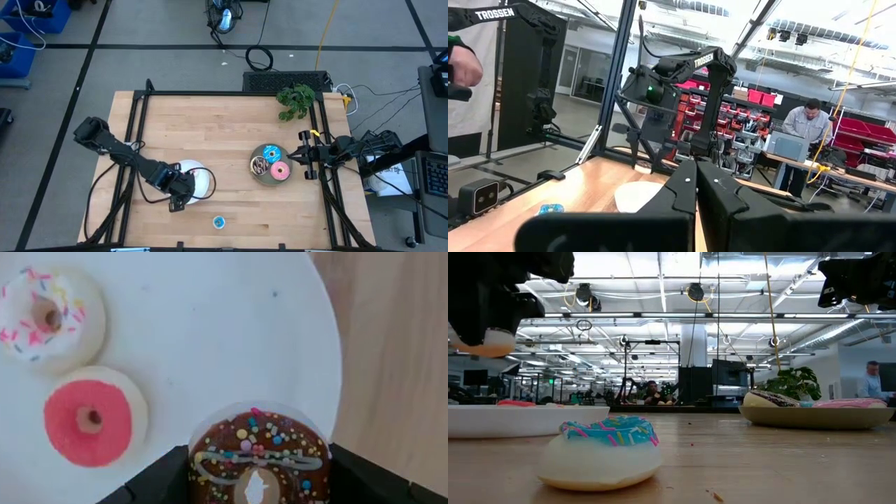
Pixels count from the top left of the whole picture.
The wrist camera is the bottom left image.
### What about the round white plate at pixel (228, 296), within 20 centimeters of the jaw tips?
Yes

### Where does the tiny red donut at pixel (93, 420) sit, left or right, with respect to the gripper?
The answer is left.

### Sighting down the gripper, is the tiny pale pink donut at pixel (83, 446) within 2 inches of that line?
No

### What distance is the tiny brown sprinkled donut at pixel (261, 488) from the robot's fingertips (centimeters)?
About 2.1 centimeters straight-line.

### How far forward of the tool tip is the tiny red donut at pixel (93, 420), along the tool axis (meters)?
Around 0.053 meters forward.

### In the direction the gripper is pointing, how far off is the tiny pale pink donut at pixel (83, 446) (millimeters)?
45 millimeters ahead.

